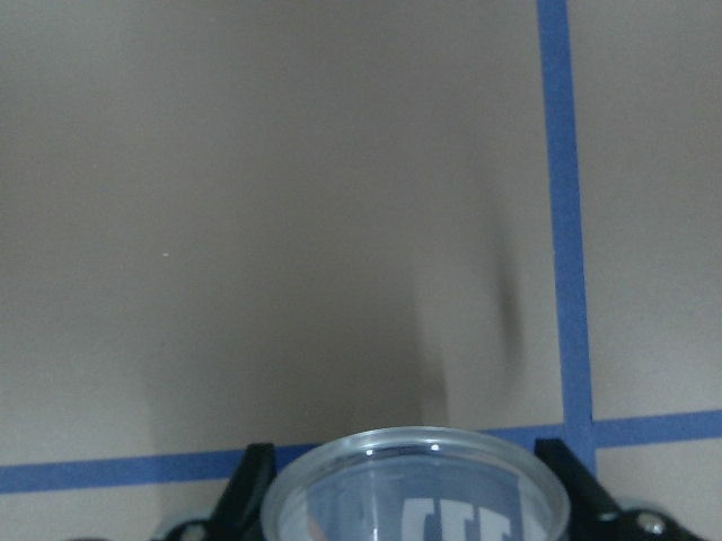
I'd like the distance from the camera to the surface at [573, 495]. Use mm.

124mm.

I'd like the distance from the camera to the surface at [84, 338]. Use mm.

180mm.

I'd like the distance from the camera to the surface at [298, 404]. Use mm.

181mm.

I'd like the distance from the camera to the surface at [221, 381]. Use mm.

181mm.

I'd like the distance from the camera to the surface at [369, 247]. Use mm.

177mm.

